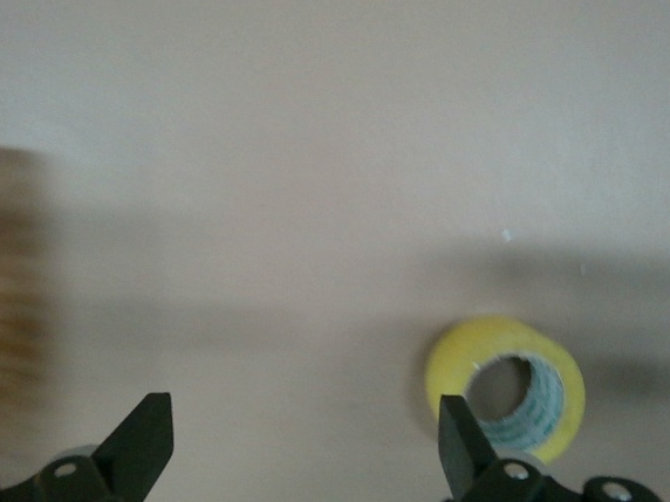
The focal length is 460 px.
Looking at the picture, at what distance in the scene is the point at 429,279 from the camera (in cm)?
35.1

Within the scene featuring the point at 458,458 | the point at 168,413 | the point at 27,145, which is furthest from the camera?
the point at 27,145

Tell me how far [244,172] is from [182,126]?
5.6 cm

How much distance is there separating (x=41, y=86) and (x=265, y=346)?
9.90 inches

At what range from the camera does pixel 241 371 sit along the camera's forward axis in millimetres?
355

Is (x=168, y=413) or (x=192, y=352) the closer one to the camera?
(x=168, y=413)

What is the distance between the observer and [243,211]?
1.116 feet

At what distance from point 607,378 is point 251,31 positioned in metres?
0.387

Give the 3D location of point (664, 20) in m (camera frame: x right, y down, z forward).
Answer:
(0.244, -0.171, 0.334)

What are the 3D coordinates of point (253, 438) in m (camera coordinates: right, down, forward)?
(-0.065, 0.150, 0.363)

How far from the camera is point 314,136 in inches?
13.20

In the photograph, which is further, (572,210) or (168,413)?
(572,210)

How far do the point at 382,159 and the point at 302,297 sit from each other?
0.121 metres

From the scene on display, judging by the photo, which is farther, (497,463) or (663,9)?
(663,9)

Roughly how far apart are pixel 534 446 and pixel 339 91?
290mm

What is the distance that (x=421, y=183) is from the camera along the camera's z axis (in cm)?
34.2

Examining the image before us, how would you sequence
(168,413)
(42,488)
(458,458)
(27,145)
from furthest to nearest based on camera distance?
(27,145) > (168,413) > (458,458) > (42,488)

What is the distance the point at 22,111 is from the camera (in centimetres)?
32.5

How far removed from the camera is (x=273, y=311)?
1.150ft

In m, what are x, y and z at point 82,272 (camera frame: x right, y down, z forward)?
(-0.190, 0.016, 0.340)

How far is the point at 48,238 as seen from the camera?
335mm

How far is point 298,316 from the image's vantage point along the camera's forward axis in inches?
13.85

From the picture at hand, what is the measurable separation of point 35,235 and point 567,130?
1.332 feet
